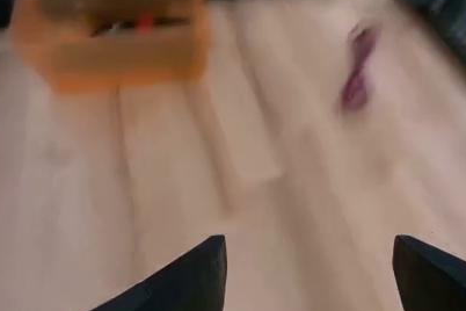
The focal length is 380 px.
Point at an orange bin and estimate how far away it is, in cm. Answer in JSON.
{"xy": [110, 43], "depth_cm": 35.1}
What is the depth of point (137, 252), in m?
0.30
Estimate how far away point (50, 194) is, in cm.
32.7
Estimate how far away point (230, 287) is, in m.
0.29
